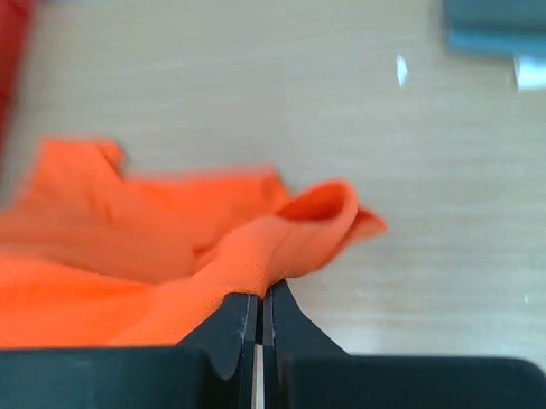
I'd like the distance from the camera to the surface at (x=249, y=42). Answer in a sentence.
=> The surface at (x=249, y=42) lies at roughly 619 mm from the camera.
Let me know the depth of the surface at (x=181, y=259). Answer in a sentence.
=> In camera coordinates, the surface at (x=181, y=259) has a depth of 502 mm.
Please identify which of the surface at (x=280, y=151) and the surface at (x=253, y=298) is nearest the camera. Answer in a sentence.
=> Depth-wise, of the surface at (x=280, y=151) and the surface at (x=253, y=298), the nearer is the surface at (x=253, y=298).
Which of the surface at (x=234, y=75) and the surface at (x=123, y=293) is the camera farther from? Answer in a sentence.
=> When the surface at (x=234, y=75) and the surface at (x=123, y=293) are compared by camera distance, the farther is the surface at (x=234, y=75).
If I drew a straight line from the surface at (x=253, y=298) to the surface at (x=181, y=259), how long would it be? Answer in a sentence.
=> Measured in 3D, the distance from the surface at (x=253, y=298) to the surface at (x=181, y=259) is 405 mm.
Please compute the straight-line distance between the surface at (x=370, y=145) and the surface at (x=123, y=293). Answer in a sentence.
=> Between the surface at (x=370, y=145) and the surface at (x=123, y=293), the distance is 326 mm.
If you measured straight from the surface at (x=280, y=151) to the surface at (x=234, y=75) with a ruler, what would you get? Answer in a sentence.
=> The surface at (x=280, y=151) and the surface at (x=234, y=75) sit about 136 mm from each other.
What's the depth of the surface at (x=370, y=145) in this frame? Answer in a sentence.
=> The estimated depth of the surface at (x=370, y=145) from the camera is 529 mm.
